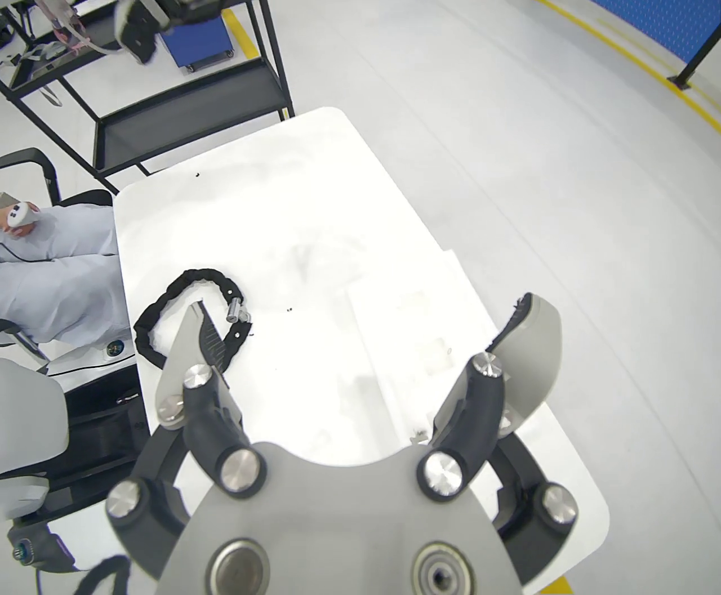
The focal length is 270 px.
Is it pixel column 600, row 251 or pixel column 379, row 296 that's farther from the camera? Tell me briefly.
Pixel column 600, row 251 is the more distant one.

Give the depth of pixel column 361, row 129 relative to the camera. (Unit: inches) Tell me briefly.
I'd estimate 60.2 in.

Verify: pixel column 236, row 58 has smaller depth from the camera than pixel column 191, row 272. True or false?
False

